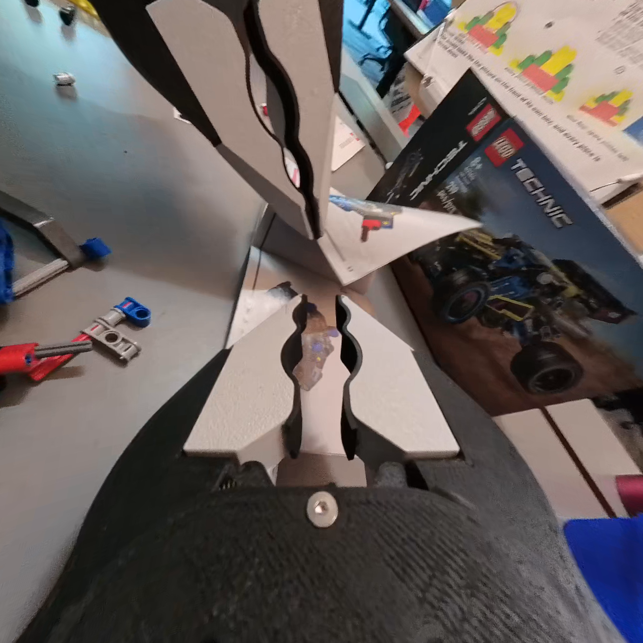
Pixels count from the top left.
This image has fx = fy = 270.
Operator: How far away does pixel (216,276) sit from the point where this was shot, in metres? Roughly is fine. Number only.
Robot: 0.17
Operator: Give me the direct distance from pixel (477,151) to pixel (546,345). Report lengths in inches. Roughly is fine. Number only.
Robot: 6
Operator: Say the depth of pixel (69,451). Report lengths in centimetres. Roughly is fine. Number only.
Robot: 10
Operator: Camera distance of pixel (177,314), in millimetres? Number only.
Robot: 147
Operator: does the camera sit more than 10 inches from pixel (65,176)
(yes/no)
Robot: no
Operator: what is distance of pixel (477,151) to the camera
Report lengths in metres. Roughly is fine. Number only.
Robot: 0.21
